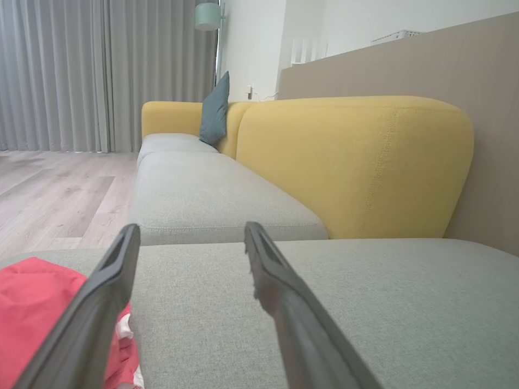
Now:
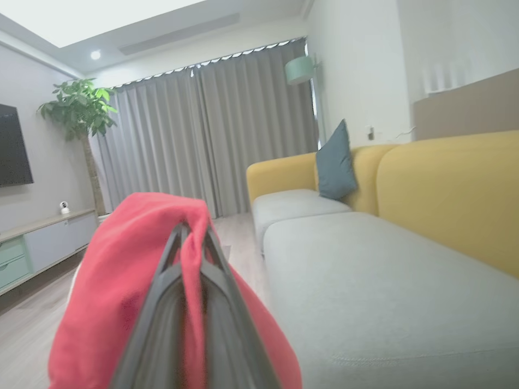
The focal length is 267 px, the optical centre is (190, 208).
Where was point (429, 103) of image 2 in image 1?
[290, 72]
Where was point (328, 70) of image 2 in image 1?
[232, 25]
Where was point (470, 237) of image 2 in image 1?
[278, 171]
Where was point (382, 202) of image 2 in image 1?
[239, 147]
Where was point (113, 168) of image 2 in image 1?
out of view
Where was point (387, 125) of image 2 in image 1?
[262, 87]
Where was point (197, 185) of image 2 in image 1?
[91, 114]
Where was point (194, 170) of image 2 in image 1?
[89, 96]
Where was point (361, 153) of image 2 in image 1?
[234, 106]
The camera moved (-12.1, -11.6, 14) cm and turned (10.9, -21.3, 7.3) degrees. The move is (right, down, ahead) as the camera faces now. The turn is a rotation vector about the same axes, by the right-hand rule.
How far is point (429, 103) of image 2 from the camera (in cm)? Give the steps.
Same point in image 1: (290, 72)
Lens distortion: too large to triangulate
Depth ≈ 133.6 cm
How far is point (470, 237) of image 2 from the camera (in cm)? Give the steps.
Same point in image 1: (278, 171)
Lens distortion: too large to triangulate
Depth ≈ 78.2 cm
